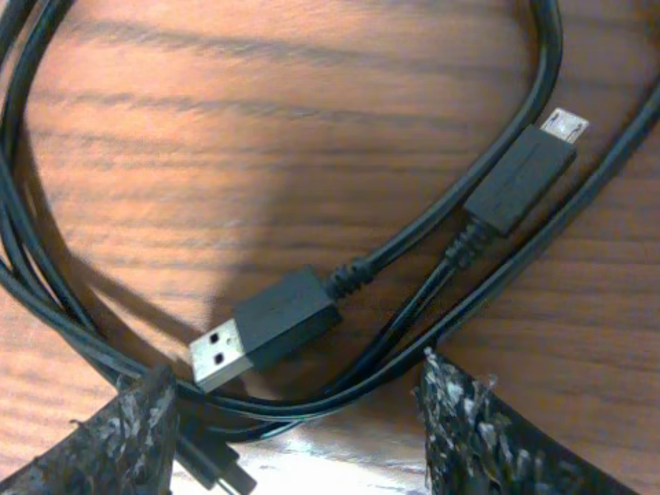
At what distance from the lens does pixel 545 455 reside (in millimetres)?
64

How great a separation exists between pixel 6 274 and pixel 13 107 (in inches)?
1.84

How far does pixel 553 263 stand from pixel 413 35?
0.194 ft

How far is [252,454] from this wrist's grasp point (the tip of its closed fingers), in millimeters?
22

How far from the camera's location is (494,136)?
0.331 ft

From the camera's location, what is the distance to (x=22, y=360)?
0.385 ft

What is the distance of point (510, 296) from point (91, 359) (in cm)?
10.2

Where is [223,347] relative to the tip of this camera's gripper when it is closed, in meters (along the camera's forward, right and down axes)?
(0.004, -0.015, -0.012)

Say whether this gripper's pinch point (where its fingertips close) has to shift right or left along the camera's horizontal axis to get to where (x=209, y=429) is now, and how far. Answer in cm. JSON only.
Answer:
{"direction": "left", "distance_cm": 1.9}

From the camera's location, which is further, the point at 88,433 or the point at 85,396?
the point at 85,396

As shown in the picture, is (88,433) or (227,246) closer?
(88,433)

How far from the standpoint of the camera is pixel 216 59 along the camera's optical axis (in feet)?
0.361

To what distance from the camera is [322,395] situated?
0.102m

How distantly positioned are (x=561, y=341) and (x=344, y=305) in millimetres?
46

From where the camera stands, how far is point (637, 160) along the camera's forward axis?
0.097 m

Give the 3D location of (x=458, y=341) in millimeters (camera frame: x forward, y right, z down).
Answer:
(102, 28, 21)

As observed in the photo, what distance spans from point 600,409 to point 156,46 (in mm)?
134

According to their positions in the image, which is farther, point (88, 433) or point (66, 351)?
point (66, 351)

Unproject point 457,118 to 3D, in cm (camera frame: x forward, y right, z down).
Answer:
(10.2, 2.8, -2.9)

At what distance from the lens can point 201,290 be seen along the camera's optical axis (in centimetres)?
11.0

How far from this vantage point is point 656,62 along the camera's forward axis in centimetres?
9.7

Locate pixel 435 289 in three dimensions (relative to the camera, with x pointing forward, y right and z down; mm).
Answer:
(102, 23, 9)

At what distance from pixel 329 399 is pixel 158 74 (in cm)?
9.1

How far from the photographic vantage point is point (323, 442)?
0.347 feet

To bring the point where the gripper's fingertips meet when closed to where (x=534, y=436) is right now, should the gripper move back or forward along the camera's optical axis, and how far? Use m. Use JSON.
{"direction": "back", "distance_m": 0.028}
